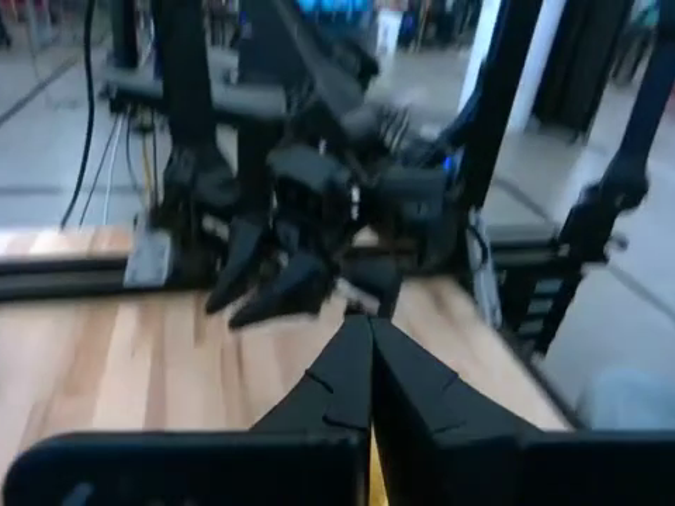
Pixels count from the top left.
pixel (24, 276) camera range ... 544 millimetres
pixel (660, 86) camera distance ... 635 millimetres
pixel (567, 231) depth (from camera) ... 739 millimetres
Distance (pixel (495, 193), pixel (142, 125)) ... 2591 millimetres
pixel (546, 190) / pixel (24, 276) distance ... 3387 millimetres
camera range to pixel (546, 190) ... 3315 millimetres
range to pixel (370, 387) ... 77 millimetres
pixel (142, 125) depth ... 1102 millimetres
